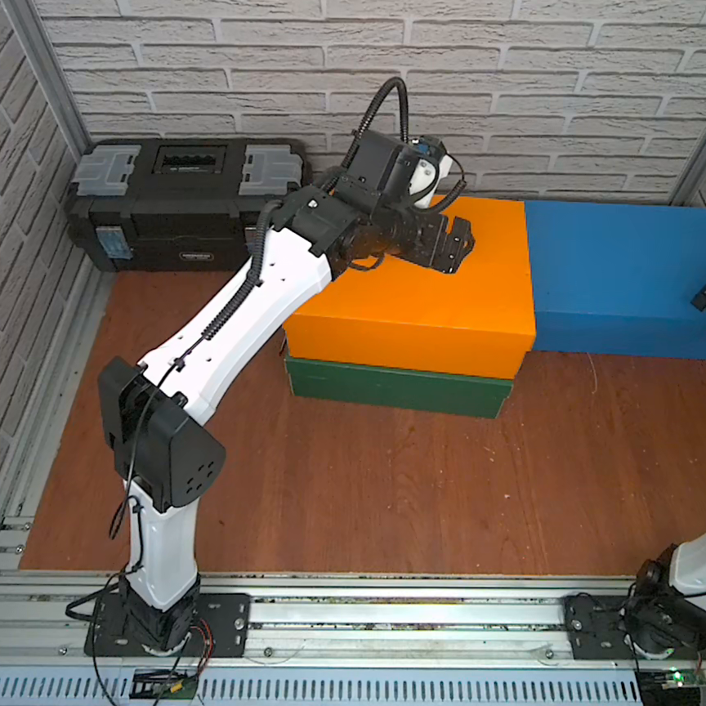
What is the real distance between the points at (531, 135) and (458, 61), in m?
0.226
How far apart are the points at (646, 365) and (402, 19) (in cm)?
70.8
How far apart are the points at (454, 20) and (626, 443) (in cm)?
72.4
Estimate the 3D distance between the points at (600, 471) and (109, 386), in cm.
72.6
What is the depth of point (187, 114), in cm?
110.5
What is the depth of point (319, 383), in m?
0.887
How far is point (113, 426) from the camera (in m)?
0.504
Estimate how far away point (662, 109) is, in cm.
109.7
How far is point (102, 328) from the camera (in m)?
1.052
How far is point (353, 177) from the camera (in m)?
0.596
